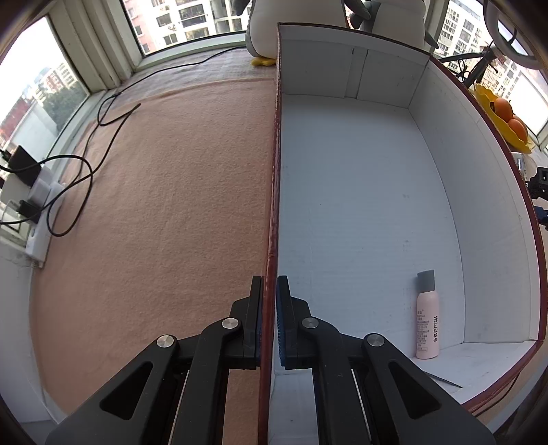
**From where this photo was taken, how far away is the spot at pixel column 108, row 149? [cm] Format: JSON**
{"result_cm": 22.1}

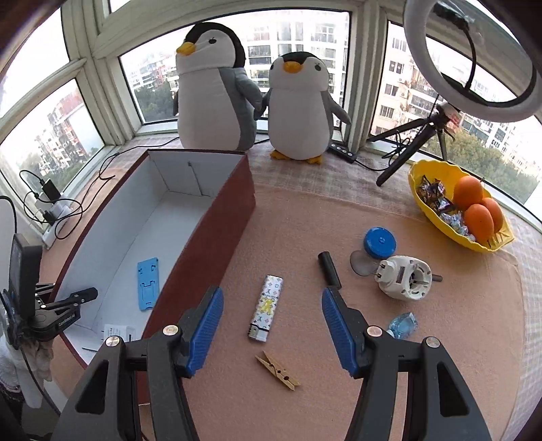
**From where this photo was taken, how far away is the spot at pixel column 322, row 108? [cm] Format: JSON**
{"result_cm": 30.0}

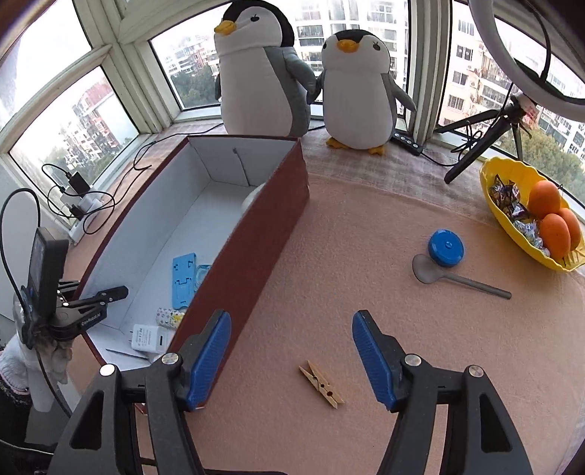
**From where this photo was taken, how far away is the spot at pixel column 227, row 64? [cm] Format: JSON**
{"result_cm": 30.7}

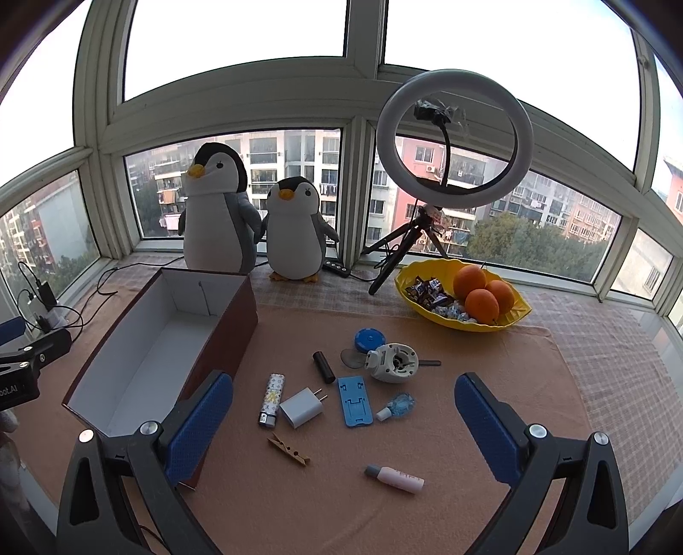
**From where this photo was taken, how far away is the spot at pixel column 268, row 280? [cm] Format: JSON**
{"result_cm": 56.3}

